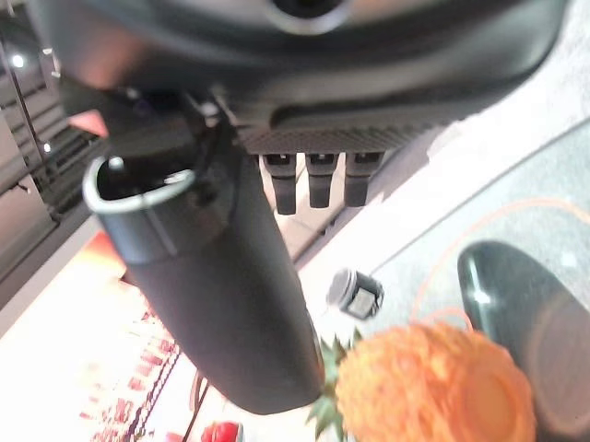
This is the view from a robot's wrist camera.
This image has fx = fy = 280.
camera range to the spot at (230, 378): 0.069 m
depth to the spot at (503, 343): 0.186 m
the spot at (239, 83)/the spot at (358, 177) closer to camera: The spot at (239, 83)
